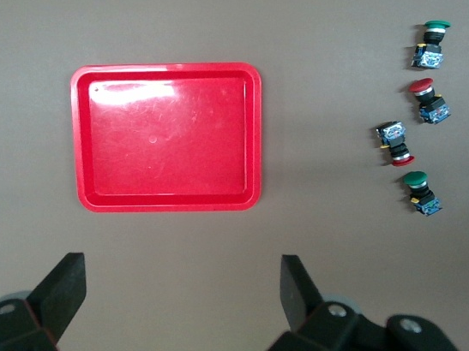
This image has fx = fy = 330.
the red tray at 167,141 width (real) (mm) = 336
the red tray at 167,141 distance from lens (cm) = 62
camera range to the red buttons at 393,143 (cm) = 60
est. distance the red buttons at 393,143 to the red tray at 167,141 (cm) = 41
